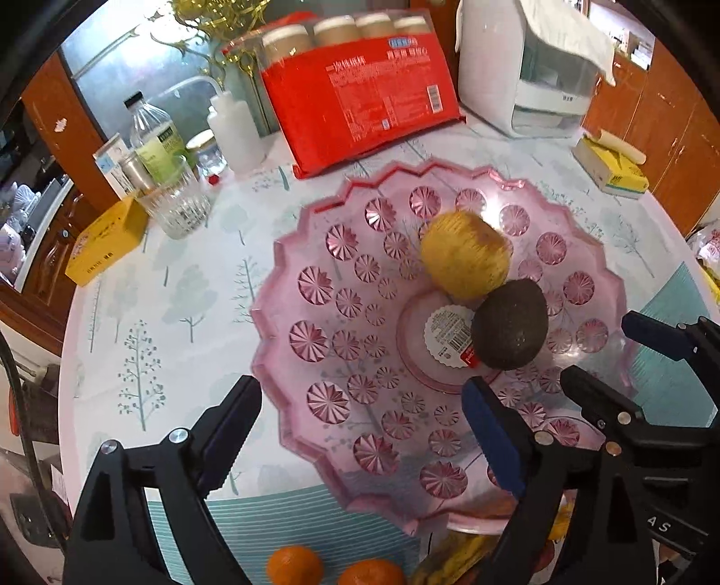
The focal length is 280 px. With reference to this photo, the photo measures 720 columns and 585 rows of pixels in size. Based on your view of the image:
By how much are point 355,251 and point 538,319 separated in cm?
14.9

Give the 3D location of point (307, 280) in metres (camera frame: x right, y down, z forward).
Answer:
(-0.037, -0.018, 0.196)

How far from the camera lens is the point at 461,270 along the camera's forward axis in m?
0.179

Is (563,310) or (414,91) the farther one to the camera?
(414,91)

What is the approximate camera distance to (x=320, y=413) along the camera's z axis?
150 mm

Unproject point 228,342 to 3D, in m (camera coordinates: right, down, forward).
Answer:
(-0.119, 0.035, 0.233)

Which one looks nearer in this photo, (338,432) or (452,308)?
(338,432)

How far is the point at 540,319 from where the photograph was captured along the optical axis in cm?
16.2

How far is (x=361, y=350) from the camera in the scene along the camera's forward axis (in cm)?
20.1

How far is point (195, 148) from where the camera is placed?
0.319m

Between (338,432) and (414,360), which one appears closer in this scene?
(338,432)

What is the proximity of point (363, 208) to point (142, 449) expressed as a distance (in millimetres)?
218

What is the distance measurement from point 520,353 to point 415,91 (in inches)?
13.72

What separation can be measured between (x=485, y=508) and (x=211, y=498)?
8.25 inches

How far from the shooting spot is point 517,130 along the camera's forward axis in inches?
13.33

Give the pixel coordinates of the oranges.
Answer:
[294,564]

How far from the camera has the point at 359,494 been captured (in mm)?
113

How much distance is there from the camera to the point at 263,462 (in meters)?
0.183
